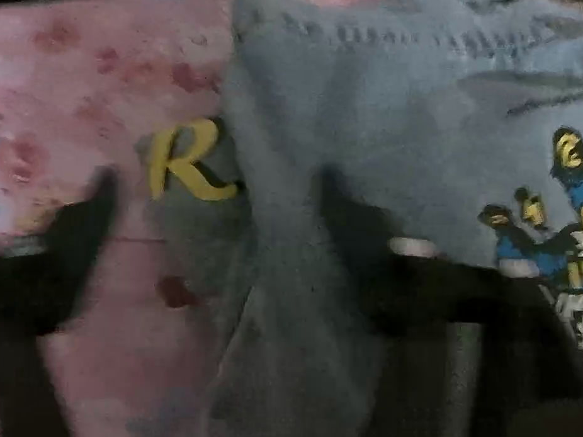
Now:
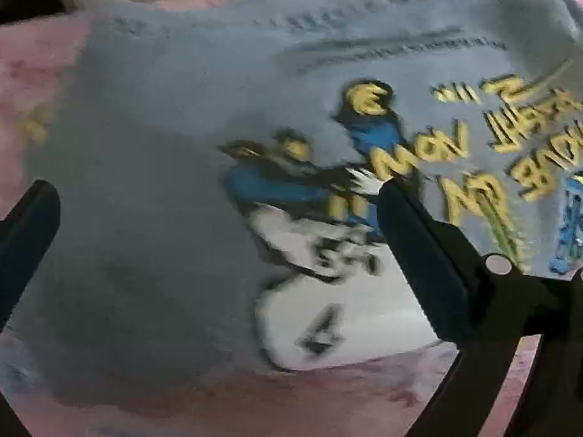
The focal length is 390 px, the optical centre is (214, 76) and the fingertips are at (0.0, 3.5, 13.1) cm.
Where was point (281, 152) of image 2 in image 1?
[523, 216]
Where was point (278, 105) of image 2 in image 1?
[508, 158]
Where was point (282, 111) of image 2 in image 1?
[514, 166]
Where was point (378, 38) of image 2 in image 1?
[549, 75]
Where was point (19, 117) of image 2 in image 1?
[125, 136]
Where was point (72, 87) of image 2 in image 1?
[248, 110]
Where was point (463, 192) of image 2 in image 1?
out of view
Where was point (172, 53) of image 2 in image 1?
[363, 73]
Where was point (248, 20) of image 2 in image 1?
[429, 36]
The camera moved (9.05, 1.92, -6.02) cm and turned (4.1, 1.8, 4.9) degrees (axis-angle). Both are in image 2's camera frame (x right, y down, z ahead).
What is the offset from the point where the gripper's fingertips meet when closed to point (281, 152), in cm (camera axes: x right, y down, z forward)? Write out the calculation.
In image 1: (523, 216)
Lens distortion: too large to triangulate
Depth by eye ≈ 16.9 cm
Right of the camera = (x - centre x) × depth / focal length = (281 - 214) × 16.9 / 390 = 2.9 cm
Down from the camera = (y - centre y) × depth / focal length = (152 - 76) × 16.9 / 390 = 3.3 cm
From the fingertips = (right, down, depth) - fingertips = (2.9, 3.3, 16.9) - (0.0, 3.5, 13.1) = (2.9, -0.2, 3.8) cm
Would closing now pinch that exact spot? no
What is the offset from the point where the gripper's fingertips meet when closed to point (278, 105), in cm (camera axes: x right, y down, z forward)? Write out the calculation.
In image 1: (508, 158)
Lens distortion: too large to triangulate
Depth by eye ≈ 19.2 cm
Right of the camera = (x - centre x) × depth / focal length = (278 - 214) × 19.2 / 390 = 3.2 cm
Down from the camera = (y - centre y) × depth / focal length = (105 - 76) × 19.2 / 390 = 1.4 cm
From the fingertips = (right, down, depth) - fingertips = (3.2, 1.4, 19.2) - (0.0, 3.5, 13.1) = (3.2, -2.1, 6.1) cm
Would closing now pinch that exact spot? no
